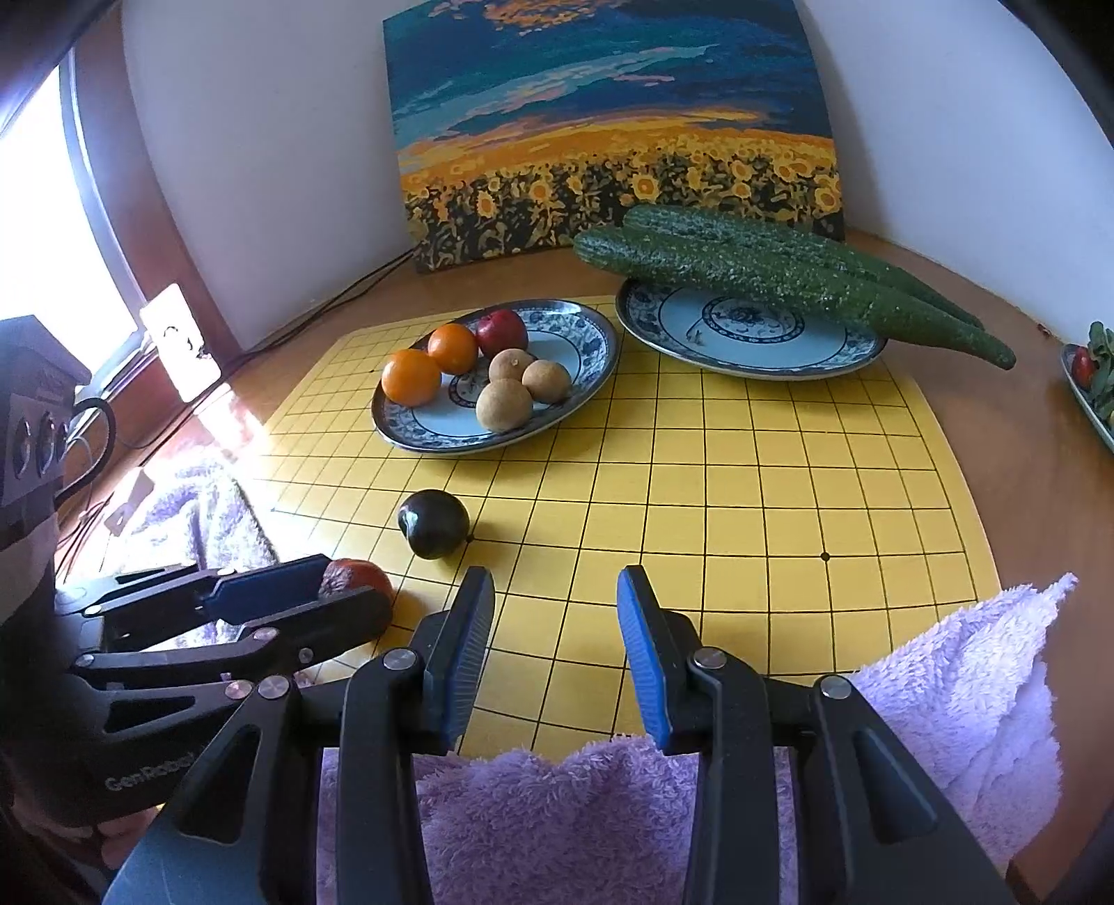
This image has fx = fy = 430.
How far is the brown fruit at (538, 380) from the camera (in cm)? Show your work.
True size ~ 2.4 cm
Edges: (522, 377), (570, 386)
Size in pixels = sqrt((570 - 522)**2 + (386 - 377)**2) = 49 px
Distance from the camera = focal length * true size / size in pixels = 430 * 2.4 / 49 = 21.1 cm
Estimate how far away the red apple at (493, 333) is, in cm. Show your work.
True size ~ 2.9 cm
Edges: (477, 338), (524, 326)
Size in pixels = sqrt((524 - 477)**2 + (338 - 326)**2) = 49 px
Distance from the camera = focal length * true size / size in pixels = 430 * 2.9 / 49 = 25.4 cm
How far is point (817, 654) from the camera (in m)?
0.112
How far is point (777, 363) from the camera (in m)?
0.204
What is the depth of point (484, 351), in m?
0.247
